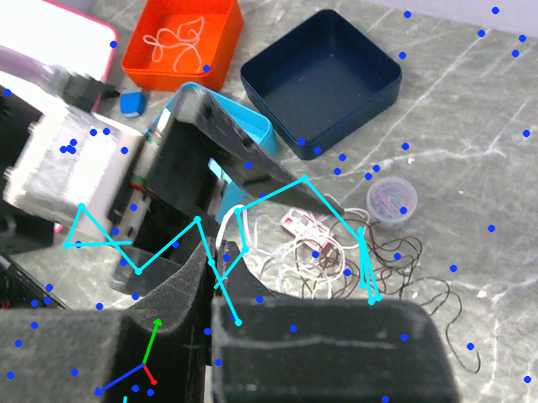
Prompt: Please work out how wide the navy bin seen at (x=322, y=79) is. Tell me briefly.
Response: About 193 millimetres.

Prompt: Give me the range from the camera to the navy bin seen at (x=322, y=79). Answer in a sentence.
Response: Its depth is about 602 millimetres.

